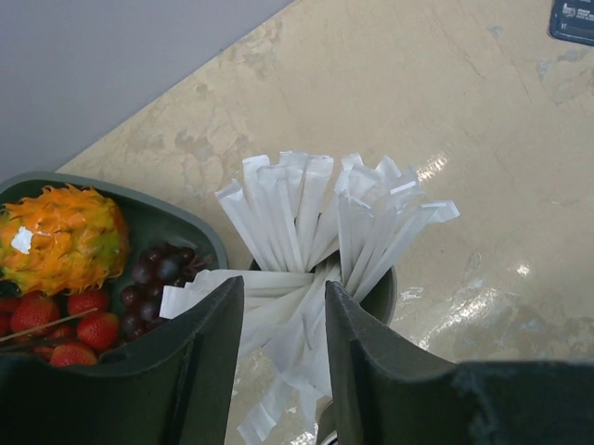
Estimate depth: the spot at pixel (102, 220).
32.3 centimeters, roughly.
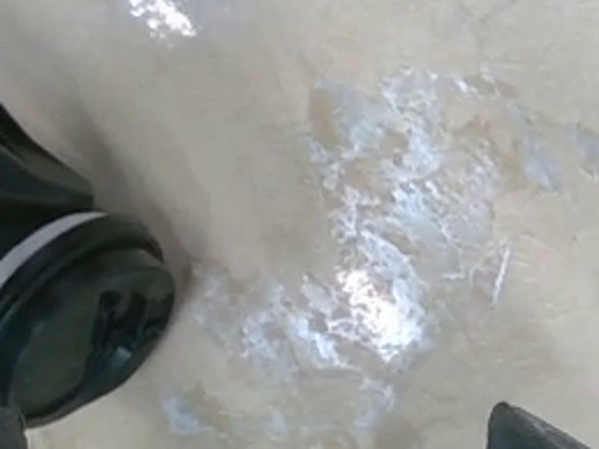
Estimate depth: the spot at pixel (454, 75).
31.7 centimeters, roughly.
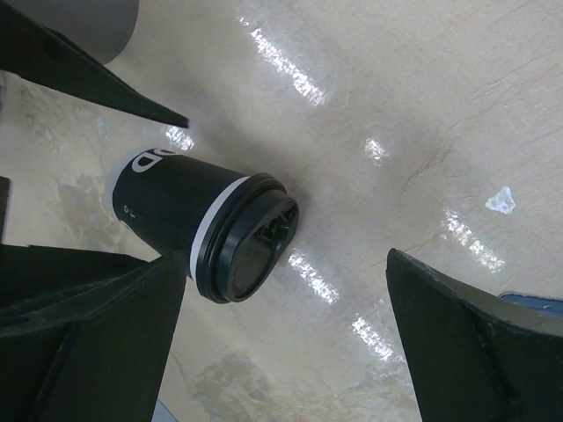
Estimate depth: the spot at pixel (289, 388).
29.0 centimeters, roughly.
